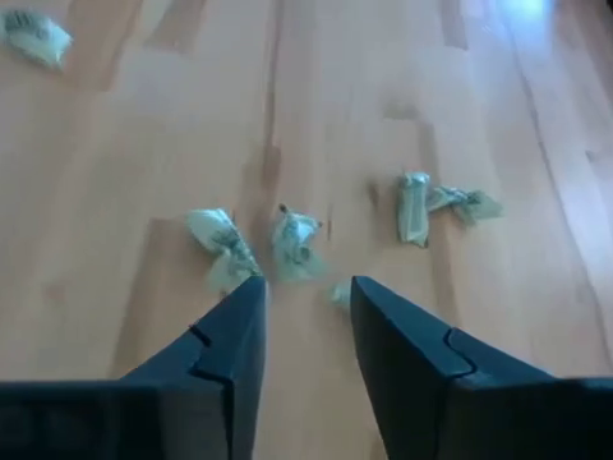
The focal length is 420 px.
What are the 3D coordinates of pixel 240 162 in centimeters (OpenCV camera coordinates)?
(-4.0, -4.0, 24.7)

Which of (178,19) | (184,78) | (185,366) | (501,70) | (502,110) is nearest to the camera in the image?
(185,366)

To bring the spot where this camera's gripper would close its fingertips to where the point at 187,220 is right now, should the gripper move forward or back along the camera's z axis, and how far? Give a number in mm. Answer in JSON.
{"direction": "forward", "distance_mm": 96}

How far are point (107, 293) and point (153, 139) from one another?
0.095m

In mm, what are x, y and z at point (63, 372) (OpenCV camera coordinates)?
(-106, 62, 173)

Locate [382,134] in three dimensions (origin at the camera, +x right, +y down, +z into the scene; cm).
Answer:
(5.1, -6.5, 28.9)

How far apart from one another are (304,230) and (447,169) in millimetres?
126

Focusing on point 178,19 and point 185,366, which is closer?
point 185,366

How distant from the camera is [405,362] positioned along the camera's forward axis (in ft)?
0.254

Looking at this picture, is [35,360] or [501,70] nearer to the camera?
[35,360]

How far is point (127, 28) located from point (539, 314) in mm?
319

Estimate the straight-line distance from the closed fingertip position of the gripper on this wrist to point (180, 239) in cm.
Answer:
12.7

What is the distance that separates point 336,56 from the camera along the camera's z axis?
0.314 meters

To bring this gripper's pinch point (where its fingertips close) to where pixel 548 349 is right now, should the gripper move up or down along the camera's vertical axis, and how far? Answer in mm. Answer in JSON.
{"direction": "down", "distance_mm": 50}

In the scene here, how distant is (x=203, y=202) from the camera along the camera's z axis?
229mm

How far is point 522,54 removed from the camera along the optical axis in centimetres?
38.1

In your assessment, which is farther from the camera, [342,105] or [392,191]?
[342,105]

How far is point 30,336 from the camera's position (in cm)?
17.5

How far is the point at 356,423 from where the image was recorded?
0.648ft

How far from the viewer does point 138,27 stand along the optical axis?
0.275 meters

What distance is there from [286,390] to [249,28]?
250 millimetres

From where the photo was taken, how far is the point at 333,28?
0.328 metres

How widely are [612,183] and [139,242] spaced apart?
1.121ft

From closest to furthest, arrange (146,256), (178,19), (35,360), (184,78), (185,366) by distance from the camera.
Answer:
(185,366)
(35,360)
(146,256)
(184,78)
(178,19)

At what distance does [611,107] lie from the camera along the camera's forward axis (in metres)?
0.377

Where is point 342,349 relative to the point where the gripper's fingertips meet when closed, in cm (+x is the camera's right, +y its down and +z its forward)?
(1.5, 4.2, 10.3)

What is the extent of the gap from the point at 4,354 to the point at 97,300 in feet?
0.140
